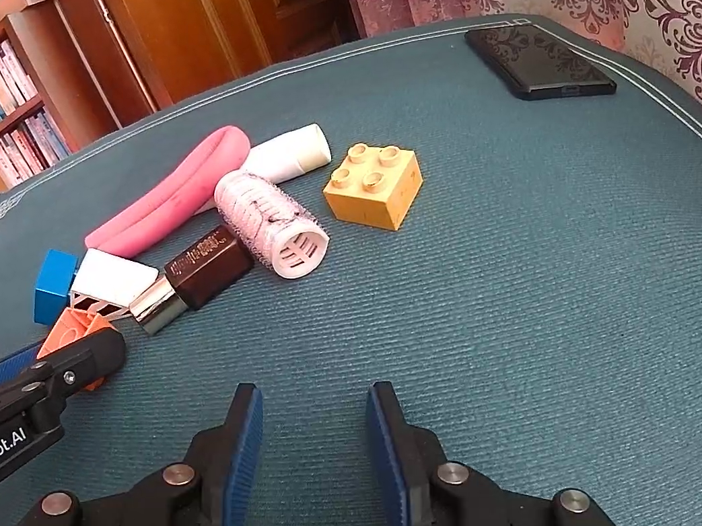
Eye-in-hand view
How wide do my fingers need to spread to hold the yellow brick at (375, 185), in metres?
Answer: Around 0.039 m across.
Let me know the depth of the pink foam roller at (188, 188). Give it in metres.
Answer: Depth: 0.208 m.
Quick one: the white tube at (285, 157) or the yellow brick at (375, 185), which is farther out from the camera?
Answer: The white tube lies farther out.
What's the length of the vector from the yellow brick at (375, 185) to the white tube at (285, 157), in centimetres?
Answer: Best guess: 7.0 cm.
